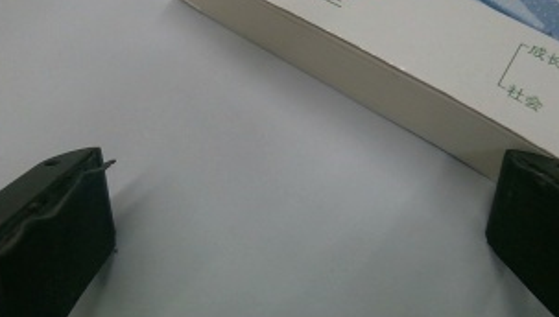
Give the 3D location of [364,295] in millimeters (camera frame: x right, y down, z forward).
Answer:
(20, 32, 91)

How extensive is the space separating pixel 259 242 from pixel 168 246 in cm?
2.2

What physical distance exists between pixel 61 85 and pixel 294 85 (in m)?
0.067

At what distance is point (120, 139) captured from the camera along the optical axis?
107mm

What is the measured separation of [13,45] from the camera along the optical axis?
0.393 feet

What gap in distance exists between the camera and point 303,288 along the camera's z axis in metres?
0.092

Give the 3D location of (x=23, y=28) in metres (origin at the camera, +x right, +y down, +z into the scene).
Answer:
(-0.079, -0.040, 0.122)

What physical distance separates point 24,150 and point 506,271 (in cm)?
12.6

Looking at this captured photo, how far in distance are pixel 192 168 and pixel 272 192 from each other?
0.85 inches

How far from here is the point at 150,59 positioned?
11.8 cm

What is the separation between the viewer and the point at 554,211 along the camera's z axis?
0.071m

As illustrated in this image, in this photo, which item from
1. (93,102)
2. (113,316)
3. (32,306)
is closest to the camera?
(32,306)

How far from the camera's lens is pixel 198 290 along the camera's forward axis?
9.1 cm

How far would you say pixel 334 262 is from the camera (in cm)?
9.5

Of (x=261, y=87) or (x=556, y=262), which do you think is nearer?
(x=556, y=262)

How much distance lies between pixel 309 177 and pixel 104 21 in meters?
0.081

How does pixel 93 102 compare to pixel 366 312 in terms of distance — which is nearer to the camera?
pixel 366 312

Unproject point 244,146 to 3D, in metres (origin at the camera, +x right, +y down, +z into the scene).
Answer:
(-0.009, -0.003, 0.107)

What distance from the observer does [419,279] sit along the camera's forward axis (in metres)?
0.093

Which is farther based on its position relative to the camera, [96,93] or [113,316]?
[96,93]

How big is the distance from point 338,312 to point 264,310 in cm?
1.7

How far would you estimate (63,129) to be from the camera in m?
0.108

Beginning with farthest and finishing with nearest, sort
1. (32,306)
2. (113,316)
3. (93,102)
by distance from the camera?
1. (93,102)
2. (113,316)
3. (32,306)
